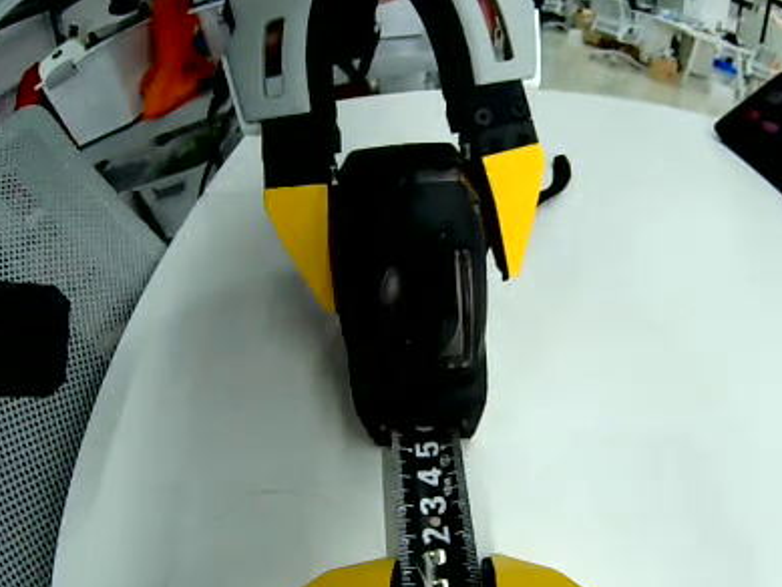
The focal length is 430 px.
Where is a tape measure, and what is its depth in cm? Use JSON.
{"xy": [435, 549], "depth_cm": 11.5}
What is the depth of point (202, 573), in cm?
12.1
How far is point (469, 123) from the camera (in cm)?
12.4
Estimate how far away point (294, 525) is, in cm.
13.6
